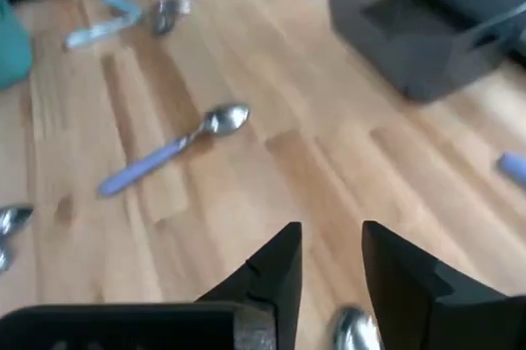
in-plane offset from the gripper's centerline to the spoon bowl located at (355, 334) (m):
right 0.03, down 0.13
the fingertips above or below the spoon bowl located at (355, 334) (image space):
above
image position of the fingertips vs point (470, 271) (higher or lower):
higher
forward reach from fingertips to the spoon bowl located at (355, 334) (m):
0.08
